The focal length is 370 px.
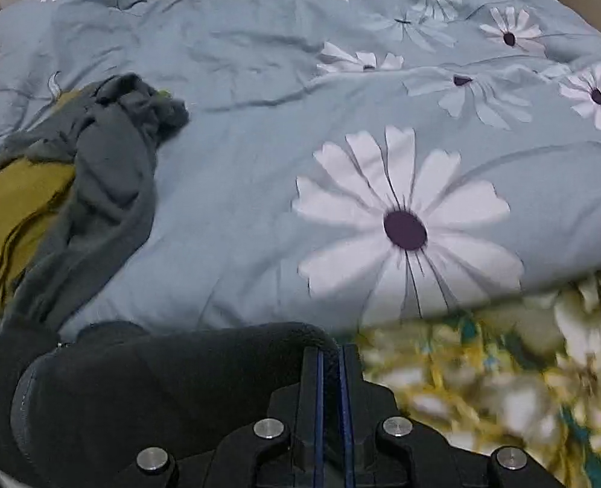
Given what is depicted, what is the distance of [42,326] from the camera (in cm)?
30.3

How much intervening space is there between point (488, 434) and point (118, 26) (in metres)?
1.211

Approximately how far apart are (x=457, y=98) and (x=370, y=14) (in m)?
0.400

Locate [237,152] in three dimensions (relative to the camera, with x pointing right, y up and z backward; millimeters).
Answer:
(-72, 104, -406)

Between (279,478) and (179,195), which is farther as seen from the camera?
(179,195)

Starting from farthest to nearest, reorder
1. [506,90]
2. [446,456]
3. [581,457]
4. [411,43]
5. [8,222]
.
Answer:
[411,43], [506,90], [8,222], [581,457], [446,456]

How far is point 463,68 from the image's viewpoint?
0.459 meters

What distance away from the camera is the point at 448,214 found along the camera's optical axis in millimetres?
297

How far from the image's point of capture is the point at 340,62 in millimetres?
508

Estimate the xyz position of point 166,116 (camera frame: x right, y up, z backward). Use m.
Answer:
(-0.168, 0.160, -0.422)

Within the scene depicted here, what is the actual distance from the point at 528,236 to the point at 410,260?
10.9 cm

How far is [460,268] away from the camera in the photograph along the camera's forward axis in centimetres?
27.6

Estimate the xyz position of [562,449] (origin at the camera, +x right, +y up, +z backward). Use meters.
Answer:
(0.209, -0.164, -0.208)

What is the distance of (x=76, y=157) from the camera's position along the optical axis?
36.8 centimetres

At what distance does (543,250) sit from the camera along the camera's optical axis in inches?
10.56

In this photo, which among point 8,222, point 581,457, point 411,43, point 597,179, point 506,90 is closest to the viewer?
point 581,457

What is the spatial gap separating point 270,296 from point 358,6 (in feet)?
2.344

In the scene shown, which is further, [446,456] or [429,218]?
[429,218]

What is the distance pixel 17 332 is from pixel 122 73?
0.582 meters

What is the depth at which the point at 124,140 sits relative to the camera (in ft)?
1.276

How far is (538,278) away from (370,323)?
0.157 meters

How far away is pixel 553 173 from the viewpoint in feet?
0.963

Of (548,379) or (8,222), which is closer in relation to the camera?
(548,379)
